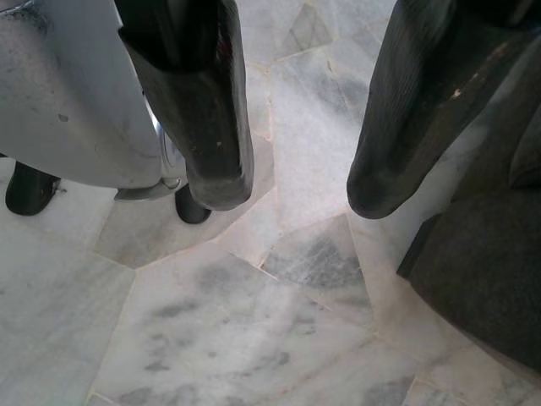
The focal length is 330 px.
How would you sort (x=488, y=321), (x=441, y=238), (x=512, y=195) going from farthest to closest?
(x=441, y=238) → (x=512, y=195) → (x=488, y=321)

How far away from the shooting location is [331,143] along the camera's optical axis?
2.127ft

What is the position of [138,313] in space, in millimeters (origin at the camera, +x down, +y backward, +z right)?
(185, -581, -234)

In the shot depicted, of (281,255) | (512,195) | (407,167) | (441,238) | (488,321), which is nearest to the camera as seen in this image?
(407,167)

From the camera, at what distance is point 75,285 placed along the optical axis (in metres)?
0.573

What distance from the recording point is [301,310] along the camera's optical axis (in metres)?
0.616

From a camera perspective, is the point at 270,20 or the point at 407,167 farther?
the point at 270,20

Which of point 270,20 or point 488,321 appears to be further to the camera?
point 270,20

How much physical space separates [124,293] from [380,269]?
47.2 centimetres

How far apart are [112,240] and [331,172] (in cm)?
41.8

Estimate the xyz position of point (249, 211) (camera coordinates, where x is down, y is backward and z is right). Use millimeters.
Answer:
(7, -619, -42)

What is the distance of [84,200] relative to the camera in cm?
58.3

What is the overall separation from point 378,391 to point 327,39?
693mm

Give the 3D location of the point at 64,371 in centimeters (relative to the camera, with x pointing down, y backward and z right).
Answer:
(27.8, -56.1, -35.2)

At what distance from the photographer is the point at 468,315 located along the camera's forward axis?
384 millimetres

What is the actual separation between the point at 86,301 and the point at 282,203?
384mm

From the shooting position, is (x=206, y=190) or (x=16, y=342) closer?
(x=206, y=190)

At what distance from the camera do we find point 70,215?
0.579 metres

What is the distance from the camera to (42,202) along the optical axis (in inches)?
22.31

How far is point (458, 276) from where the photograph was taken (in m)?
0.430

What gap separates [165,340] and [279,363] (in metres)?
0.208

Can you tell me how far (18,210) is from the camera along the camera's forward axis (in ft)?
1.832

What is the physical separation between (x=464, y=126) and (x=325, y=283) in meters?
0.590
